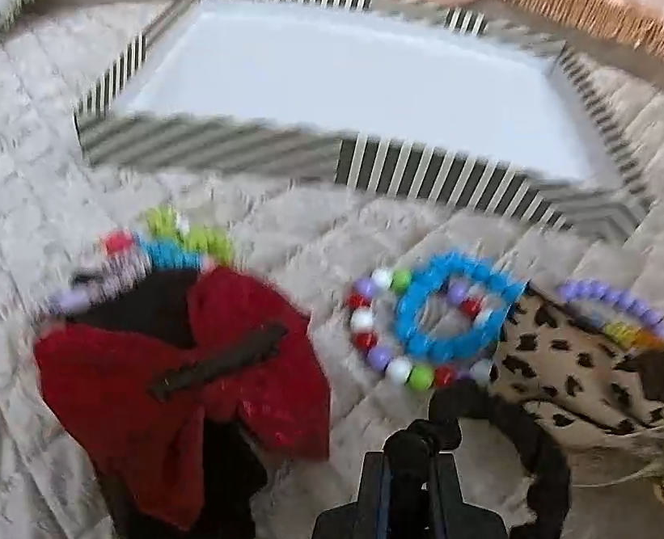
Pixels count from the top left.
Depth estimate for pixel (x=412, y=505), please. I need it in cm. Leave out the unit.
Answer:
10.6
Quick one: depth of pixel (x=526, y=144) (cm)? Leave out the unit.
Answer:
32.1
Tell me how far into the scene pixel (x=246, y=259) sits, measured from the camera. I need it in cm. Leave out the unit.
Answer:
22.7
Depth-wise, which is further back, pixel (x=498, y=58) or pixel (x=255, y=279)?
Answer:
pixel (x=498, y=58)
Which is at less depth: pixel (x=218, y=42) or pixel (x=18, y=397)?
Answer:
pixel (x=18, y=397)
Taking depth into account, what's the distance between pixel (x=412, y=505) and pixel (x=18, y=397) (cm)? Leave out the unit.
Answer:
16.0
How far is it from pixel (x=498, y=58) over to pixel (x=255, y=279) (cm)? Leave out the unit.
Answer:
33.7
